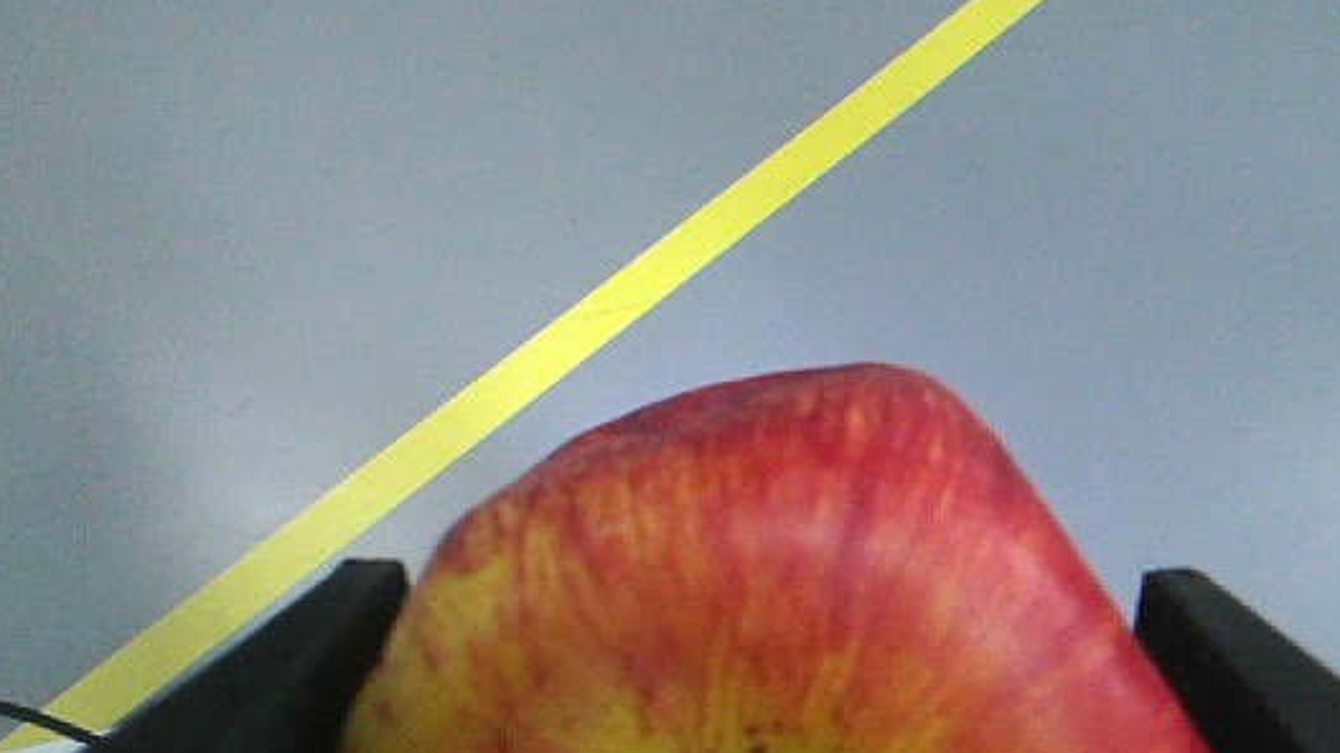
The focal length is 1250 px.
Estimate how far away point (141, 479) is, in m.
1.180
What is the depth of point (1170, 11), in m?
1.373
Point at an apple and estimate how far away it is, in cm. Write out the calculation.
Position in the image: (764, 698)
Opposite edges: (369, 677), (1160, 677)
Size in pixels = 1160 - 369 = 791 px
Real size ≈ 6.1 cm
Distance from the camera = focal length × real size / size in pixels = 1250 × 6.1 / 791 = 9.6 cm
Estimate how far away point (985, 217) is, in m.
1.272
